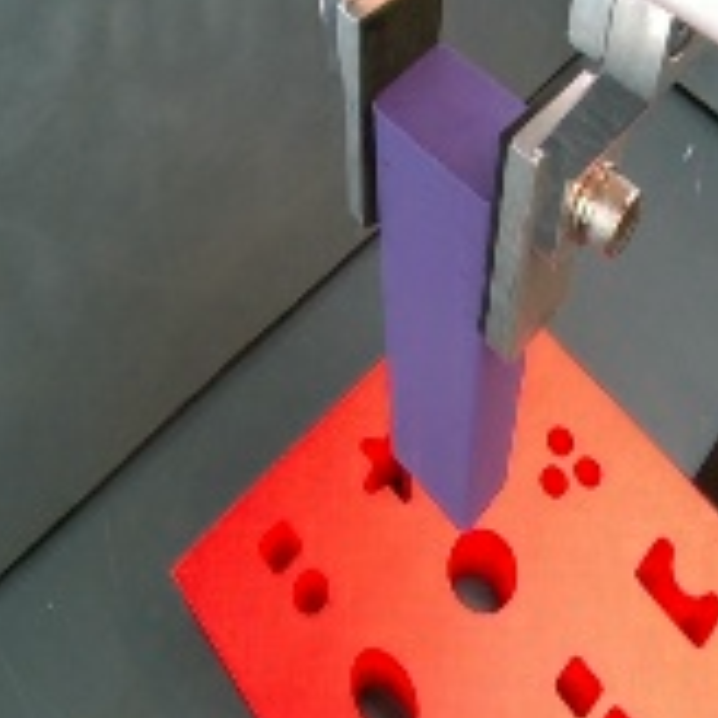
Prompt: From the camera, how far is the point at (654, 365)? I need it in inches.
Response: about 18.0 inches

Prompt: Which is nearer to us in this shot, the point at (19, 352) or the point at (361, 120)?
Response: the point at (361, 120)

Prompt: farther from camera: the point at (619, 510) than the point at (396, 41)?
Response: yes

Prompt: distance camera the point at (584, 133)
I need it in inches.
Response: about 4.5 inches

Prompt: Depth estimate for the point at (348, 400), please. I need it in inches.
Response: about 15.4 inches

Prompt: Tell me how far it is between the point at (654, 365) and the point at (348, 400). I need it in inches.
Response: about 8.6 inches

